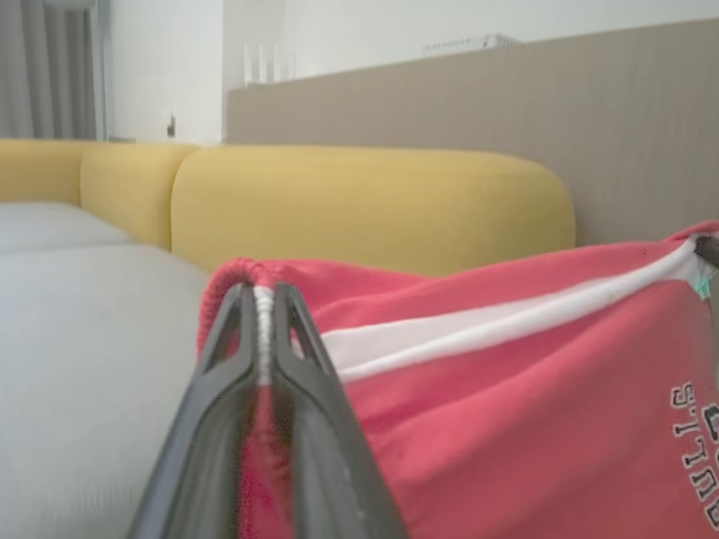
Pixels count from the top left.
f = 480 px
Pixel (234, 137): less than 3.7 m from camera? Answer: yes
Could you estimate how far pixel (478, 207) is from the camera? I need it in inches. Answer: 29.7 in
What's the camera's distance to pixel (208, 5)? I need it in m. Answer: 1.764 m
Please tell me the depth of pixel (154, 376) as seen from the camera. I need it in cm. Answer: 61.2 cm
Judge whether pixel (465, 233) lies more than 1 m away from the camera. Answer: no
